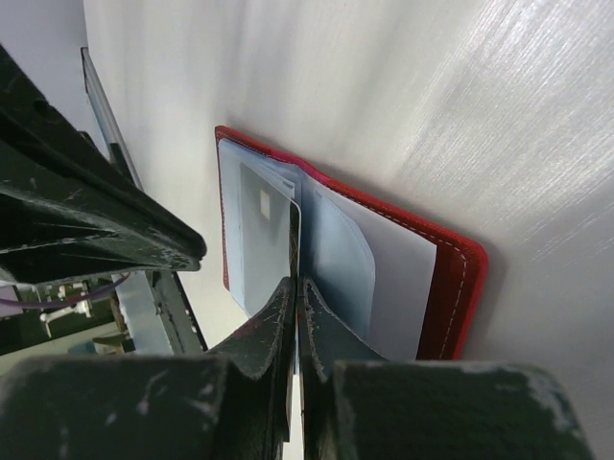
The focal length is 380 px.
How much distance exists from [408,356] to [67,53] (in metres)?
0.702

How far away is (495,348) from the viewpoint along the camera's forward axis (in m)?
0.096

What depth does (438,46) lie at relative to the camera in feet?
0.301

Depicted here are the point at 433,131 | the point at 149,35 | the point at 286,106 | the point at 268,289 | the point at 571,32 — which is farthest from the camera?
the point at 149,35

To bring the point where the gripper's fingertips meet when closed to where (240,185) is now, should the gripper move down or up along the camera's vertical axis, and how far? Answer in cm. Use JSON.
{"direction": "up", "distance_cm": 4.3}

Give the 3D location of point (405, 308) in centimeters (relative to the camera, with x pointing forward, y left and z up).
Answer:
(11.1, -2.9, -2.2)

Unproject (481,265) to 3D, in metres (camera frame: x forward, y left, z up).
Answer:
(0.092, -0.043, -0.008)

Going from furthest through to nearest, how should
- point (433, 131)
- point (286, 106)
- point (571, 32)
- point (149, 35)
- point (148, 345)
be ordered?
point (148, 345) → point (149, 35) → point (286, 106) → point (433, 131) → point (571, 32)

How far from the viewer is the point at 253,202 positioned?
16.9 centimetres

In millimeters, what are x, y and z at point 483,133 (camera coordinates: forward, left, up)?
(87, -41, 23)

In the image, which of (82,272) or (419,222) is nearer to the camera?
(419,222)

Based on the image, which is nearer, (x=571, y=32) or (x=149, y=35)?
(x=571, y=32)

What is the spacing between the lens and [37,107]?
0.142 metres

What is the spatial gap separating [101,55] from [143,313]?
389 mm

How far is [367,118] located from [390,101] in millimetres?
11

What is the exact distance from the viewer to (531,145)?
7.9 cm

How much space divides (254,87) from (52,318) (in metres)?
3.724

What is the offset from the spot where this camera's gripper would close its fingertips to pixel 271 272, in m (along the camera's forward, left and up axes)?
(0.020, 0.012, 0.002)

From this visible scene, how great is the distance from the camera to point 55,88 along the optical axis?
0.617 metres

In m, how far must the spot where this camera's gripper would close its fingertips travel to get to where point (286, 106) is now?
0.072

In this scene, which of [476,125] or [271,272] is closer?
[476,125]

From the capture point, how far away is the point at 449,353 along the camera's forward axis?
0.102m

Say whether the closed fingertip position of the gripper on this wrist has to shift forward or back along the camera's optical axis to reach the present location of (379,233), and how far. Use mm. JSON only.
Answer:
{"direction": "back", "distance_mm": 34}

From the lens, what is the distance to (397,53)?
102 millimetres

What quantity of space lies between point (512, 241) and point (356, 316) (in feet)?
0.186

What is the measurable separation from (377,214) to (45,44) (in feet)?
2.206

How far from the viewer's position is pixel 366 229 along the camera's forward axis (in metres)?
0.119
